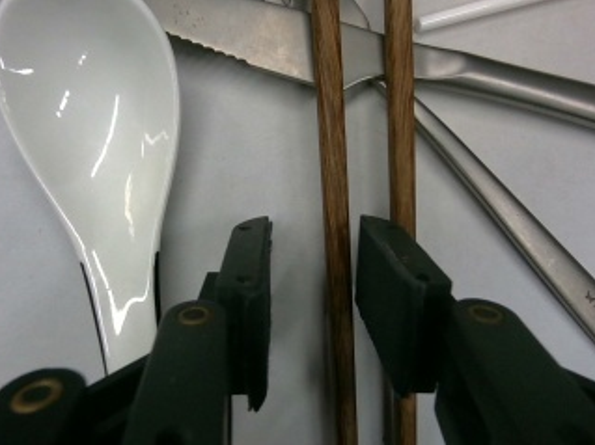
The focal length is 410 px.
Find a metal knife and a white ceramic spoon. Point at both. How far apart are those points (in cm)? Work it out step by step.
Metal knife: pixel (260, 30), depth: about 11.0 cm
White ceramic spoon: pixel (86, 138), depth: about 10.3 cm
Offset in the image plane: about 5.4 cm
Depth offset = 11.0 - 10.3 = 0.7 cm
Straight-line distance = sqrt(offset in the image plane^2 + depth offset^2) = sqrt(5.4^2 + 0.7^2) = 5.4 cm
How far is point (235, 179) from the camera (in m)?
0.11
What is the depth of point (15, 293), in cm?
10.6
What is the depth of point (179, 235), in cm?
11.1
